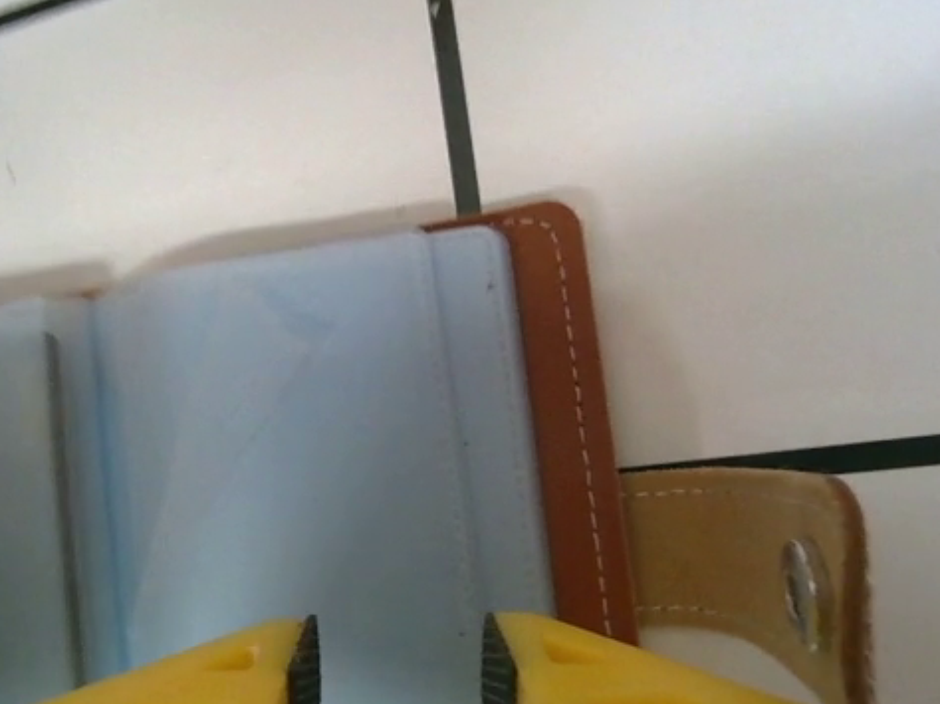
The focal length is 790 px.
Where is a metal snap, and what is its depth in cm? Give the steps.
Location: (804, 595)
Opposite edges: (803, 539), (811, 652)
Span in pixels = √((811 − 803)² + (652 − 539)²) = 113 px
Real span ≈ 1.5 cm
Distance from the camera = focal length × real span / span in pixels = 790 × 1.5 / 113 = 10.5 cm
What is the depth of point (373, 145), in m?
0.13
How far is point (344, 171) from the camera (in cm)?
12.8
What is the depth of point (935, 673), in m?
0.10
